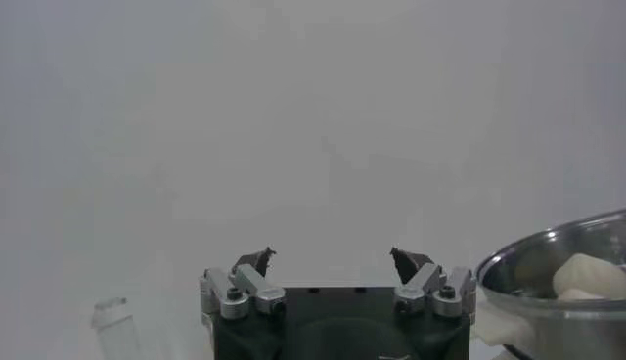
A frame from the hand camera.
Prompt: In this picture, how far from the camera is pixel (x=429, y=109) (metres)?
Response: about 0.699 metres

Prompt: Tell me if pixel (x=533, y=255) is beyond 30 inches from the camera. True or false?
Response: false

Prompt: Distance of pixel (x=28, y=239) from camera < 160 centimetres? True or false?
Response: true

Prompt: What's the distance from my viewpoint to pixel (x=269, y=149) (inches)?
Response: about 27.0 inches

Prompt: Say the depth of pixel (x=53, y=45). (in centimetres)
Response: about 66.4 centimetres

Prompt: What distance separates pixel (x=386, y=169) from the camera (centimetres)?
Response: about 69.5 centimetres

